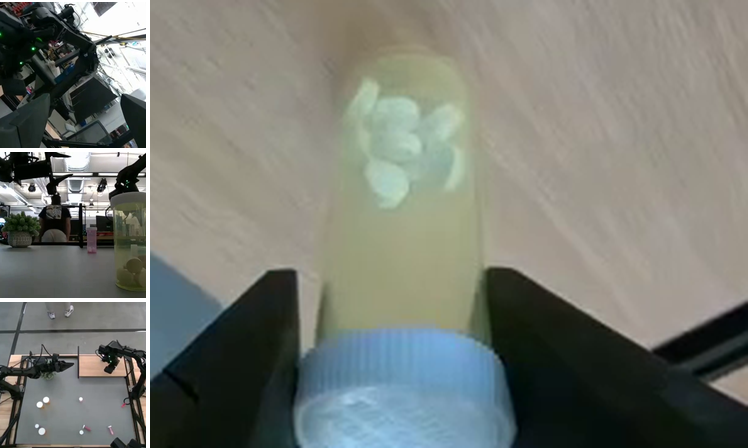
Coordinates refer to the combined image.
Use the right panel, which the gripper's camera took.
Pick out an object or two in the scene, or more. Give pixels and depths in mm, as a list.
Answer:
- yellow-green bottle [397,293]: 97 mm

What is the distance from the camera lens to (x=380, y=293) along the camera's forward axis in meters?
0.10

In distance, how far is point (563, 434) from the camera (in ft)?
0.26

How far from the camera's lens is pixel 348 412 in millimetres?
85

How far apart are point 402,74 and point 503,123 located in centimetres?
2.7

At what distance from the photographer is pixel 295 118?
0.446ft

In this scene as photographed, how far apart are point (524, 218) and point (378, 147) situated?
5.7 centimetres

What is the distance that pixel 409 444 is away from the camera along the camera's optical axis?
89 millimetres

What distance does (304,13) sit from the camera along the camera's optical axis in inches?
4.82

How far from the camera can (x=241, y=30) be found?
0.12 m

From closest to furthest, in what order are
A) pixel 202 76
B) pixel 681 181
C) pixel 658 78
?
pixel 202 76 < pixel 658 78 < pixel 681 181

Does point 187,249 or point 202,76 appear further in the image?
point 187,249

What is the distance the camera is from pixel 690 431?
6.7 centimetres

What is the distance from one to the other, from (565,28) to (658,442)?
0.09 m

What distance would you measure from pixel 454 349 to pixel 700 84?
89 millimetres

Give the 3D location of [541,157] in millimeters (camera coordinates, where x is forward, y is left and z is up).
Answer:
(156, -17, 13)

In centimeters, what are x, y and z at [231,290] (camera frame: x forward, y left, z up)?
(16.1, 4.5, -1.4)

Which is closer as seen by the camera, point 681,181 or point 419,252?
point 419,252
